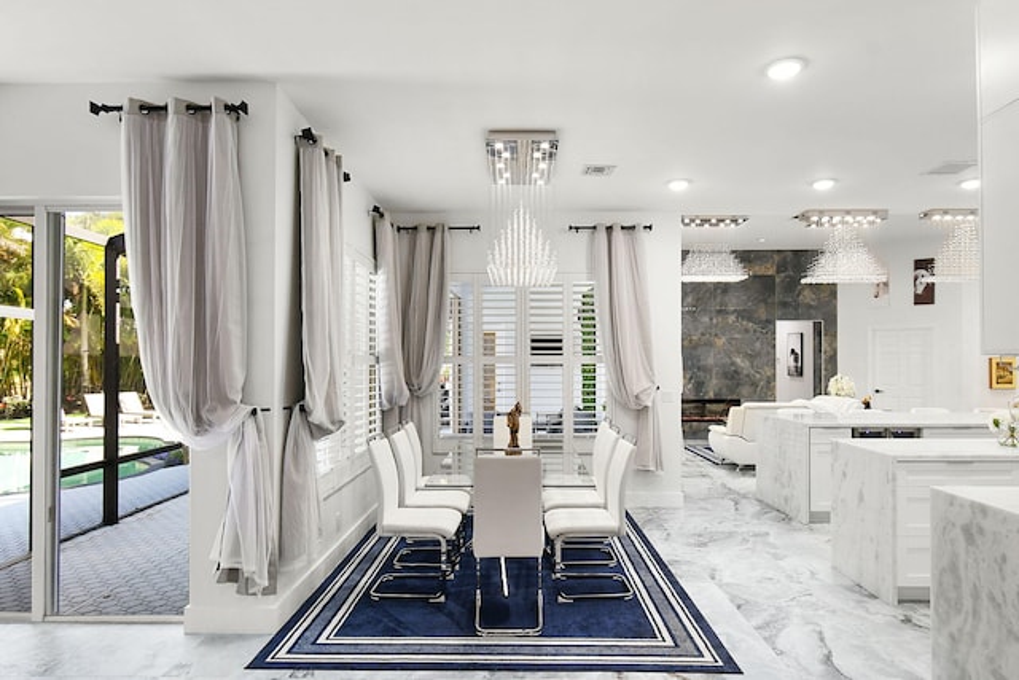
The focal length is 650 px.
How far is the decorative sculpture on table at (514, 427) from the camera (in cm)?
426.0
